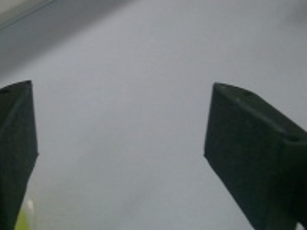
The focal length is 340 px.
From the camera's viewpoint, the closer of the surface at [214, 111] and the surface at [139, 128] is the surface at [214, 111].
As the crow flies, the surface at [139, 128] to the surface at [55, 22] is eleven centimetres.
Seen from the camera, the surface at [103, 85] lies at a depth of twenty-three centimetres.
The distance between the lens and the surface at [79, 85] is twenty-three centimetres.
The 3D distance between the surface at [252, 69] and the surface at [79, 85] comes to thirteen centimetres.
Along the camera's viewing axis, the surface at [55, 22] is twenty-six centimetres out.
